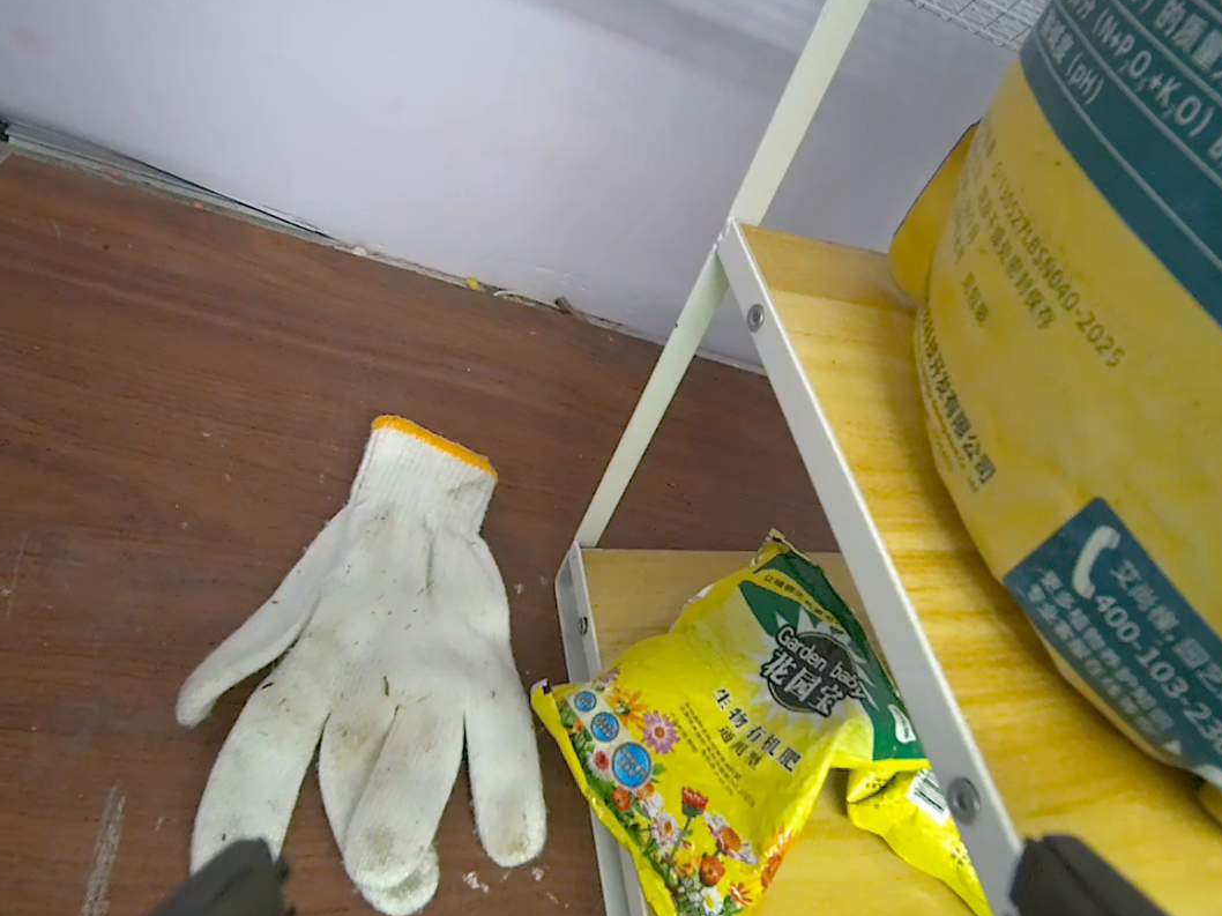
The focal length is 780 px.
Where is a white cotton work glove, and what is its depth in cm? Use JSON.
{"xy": [384, 668], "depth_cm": 30.9}
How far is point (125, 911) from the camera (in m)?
0.250
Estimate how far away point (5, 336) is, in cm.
36.1
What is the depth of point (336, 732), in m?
0.295
